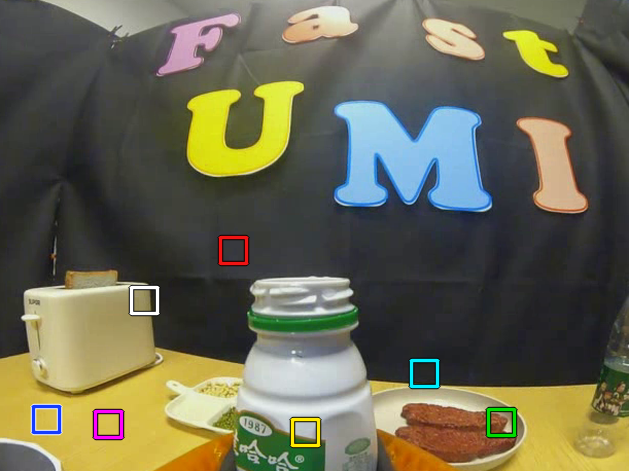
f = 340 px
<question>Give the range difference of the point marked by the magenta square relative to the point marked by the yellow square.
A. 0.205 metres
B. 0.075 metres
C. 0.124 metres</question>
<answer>A</answer>
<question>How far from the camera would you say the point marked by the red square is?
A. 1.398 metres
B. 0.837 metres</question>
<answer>B</answer>
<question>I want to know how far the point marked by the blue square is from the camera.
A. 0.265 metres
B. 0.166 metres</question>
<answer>A</answer>
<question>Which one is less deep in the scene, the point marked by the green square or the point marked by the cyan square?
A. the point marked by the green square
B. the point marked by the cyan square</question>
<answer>A</answer>
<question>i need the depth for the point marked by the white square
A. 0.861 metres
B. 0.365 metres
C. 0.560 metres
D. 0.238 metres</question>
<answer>C</answer>
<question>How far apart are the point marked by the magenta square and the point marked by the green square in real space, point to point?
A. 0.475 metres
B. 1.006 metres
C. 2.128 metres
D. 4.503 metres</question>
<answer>A</answer>
